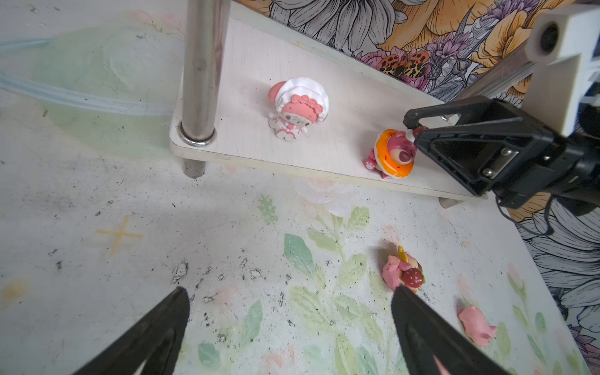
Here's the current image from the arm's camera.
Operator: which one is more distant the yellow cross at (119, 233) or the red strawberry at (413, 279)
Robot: the red strawberry
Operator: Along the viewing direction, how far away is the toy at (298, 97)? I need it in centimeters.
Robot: about 17.9cm
